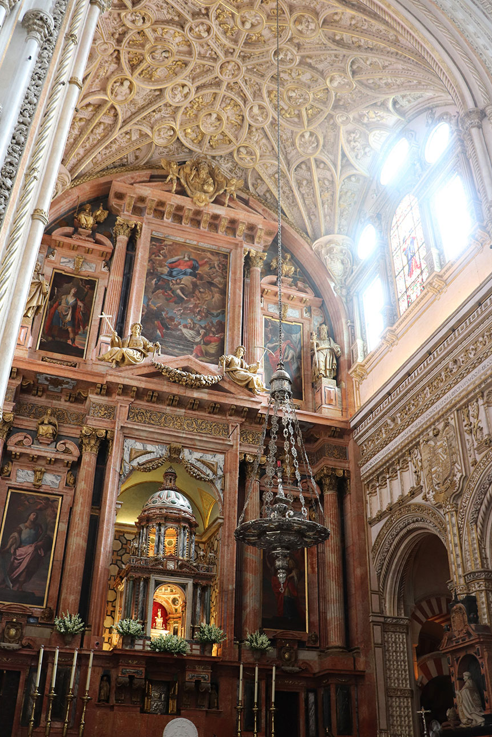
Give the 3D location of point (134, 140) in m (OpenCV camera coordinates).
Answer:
(-2.83, -5.80, 18.26)

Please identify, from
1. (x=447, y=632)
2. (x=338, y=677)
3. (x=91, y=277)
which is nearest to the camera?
(x=447, y=632)

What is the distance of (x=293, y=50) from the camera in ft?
53.8

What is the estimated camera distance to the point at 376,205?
17.7 m

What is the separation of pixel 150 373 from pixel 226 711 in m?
6.86

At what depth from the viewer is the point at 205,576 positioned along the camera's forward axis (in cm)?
1442

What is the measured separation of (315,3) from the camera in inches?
604

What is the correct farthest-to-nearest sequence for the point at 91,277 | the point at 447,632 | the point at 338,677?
1. the point at 91,277
2. the point at 338,677
3. the point at 447,632

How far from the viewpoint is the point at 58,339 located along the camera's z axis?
633 inches

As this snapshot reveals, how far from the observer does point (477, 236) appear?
12.4 metres

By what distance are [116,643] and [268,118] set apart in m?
12.8

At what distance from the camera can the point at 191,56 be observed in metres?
16.8

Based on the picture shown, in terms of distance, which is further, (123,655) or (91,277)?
(91,277)

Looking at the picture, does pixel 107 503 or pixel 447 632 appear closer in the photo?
pixel 447 632

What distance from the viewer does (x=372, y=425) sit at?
15.6 meters

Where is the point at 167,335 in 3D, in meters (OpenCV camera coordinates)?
(-1.86, -0.79, 17.09)

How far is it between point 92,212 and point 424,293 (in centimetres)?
877

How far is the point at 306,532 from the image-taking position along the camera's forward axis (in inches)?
397

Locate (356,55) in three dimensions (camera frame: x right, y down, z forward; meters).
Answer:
(2.46, -6.95, 15.94)

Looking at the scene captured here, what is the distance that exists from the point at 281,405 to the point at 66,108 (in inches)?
223

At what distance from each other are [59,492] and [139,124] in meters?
9.40

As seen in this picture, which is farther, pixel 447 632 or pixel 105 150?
pixel 105 150

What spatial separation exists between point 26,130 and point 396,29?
916cm
